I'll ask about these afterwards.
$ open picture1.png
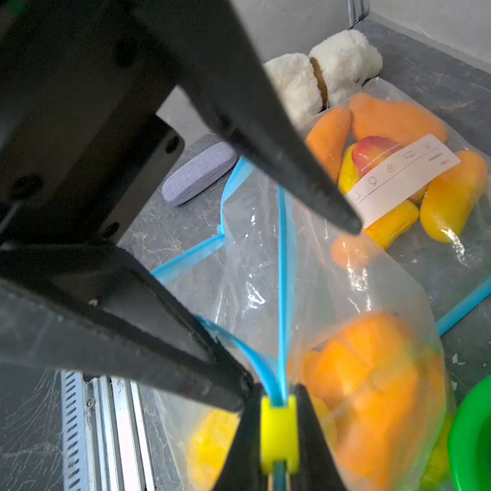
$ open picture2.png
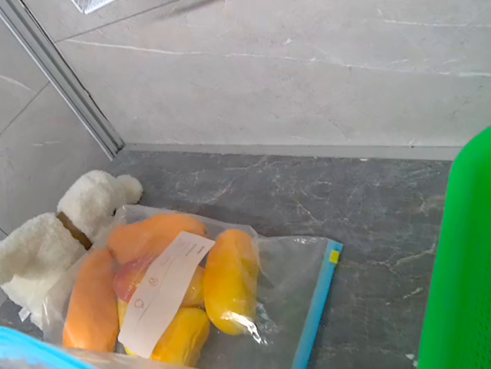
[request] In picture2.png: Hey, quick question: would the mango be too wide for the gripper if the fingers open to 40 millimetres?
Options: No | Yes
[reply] Yes
